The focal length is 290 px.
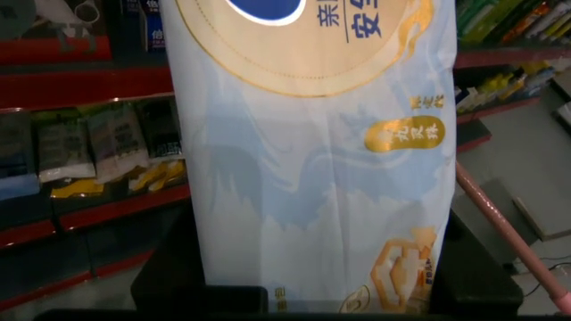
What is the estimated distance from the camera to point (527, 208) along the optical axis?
176.7cm

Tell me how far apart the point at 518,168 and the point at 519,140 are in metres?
0.26

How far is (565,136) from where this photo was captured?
2.35 meters

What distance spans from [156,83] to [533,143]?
2689 millimetres

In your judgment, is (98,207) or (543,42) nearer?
(98,207)

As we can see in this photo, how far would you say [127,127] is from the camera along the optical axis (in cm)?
64.3

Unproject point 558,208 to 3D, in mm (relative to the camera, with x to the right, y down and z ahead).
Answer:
(1854, 312, 1939)

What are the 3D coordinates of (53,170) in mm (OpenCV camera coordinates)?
(-466, 18, 586)

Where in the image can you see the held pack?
(311,152)

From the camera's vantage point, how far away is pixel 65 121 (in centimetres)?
64.4

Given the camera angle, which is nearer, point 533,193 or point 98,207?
point 98,207

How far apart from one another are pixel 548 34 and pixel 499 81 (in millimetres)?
201

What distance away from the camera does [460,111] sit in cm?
123.9

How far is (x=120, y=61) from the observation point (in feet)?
1.09

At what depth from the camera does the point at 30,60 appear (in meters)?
0.29

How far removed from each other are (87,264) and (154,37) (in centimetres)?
85.8

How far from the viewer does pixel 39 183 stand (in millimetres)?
581

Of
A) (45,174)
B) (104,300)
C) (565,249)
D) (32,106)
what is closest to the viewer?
(32,106)
